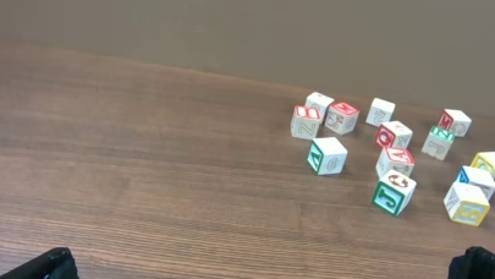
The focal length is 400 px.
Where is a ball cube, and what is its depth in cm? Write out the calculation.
Position in the image: (328, 152)
Edge pixels: (308, 156), (346, 156)
Apparent size = 346 − 308 = 38 px
Real size ≈ 4.0 cm
Distance from the camera = focal length × real size ÷ apparent size = 400 × 4.0 ÷ 38 = 42.1 cm
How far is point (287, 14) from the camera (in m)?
0.57
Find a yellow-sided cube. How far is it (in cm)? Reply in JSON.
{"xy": [488, 162], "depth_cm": 46.9}
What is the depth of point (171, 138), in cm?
42.7
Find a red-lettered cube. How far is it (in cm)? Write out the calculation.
Position in the image: (341, 114)
Edge pixels: (327, 111), (355, 124)
Apparent size = √((355 − 327)² + (124 − 111)²) = 31 px
Real size ≈ 3.9 cm
Distance from the camera = focal length × real size ÷ apparent size = 400 × 3.9 ÷ 31 = 50.3 cm
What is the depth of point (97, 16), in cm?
56.5
